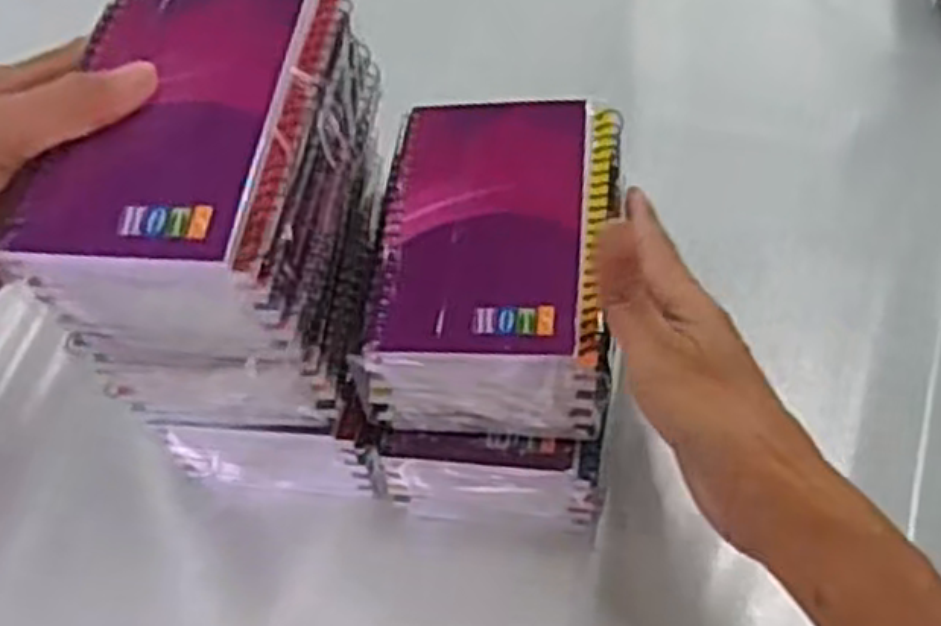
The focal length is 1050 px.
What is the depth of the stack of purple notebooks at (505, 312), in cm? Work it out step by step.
Edge pixels: (499, 101), (475, 515)
True size: about 18.2 cm
Size in the image = sqrt((499 - 475)^2 + (515 - 101)^2) = 415 px
Depth = focal length * true size / size in the image = 1050 * 18.2 / 415 = 46.0 cm
